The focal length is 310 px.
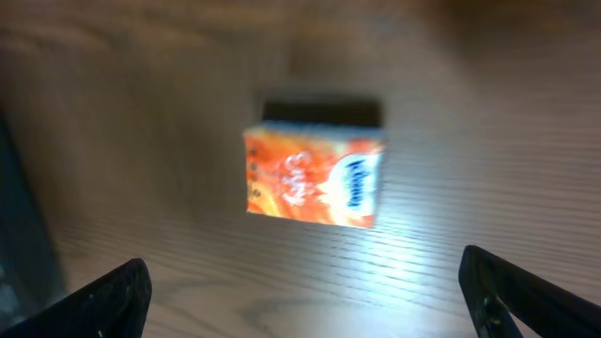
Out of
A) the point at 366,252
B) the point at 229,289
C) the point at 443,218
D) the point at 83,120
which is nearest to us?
the point at 443,218

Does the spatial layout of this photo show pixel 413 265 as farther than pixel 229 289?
No

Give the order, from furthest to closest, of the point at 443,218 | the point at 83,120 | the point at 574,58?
1. the point at 83,120
2. the point at 443,218
3. the point at 574,58

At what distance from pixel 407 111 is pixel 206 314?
250 mm

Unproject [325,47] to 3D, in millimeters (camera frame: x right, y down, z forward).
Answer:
(15, -65, 166)

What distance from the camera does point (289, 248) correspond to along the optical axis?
225mm

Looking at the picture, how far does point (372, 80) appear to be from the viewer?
165 mm

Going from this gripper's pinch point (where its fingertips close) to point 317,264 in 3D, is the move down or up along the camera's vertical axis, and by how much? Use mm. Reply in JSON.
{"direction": "down", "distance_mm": 36}

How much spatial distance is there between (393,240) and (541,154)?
0.309ft

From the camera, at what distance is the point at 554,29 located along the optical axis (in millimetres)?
137

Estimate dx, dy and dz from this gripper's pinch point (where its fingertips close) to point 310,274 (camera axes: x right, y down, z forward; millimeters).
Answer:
(10, 46, 135)

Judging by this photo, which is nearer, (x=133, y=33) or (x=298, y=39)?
(x=298, y=39)

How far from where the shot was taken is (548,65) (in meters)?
0.14

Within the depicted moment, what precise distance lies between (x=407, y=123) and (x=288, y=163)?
0.07 m

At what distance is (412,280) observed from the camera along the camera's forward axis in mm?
207

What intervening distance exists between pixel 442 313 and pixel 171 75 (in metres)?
0.24

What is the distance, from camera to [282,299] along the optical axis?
0.25 meters

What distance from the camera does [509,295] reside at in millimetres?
73

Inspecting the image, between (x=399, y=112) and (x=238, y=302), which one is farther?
(x=238, y=302)

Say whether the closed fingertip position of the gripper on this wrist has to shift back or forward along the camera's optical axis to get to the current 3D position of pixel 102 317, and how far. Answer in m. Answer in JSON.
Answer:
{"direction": "back", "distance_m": 0.021}

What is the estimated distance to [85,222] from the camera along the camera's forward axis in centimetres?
27.7

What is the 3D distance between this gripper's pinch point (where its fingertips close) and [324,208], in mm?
78

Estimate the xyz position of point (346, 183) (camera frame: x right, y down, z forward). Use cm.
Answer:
(2.6, 0.8, 16.2)

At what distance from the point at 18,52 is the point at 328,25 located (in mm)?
230

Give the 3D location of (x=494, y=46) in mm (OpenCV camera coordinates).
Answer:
(94, -58, 145)

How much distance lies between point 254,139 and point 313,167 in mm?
35

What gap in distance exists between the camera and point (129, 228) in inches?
10.40
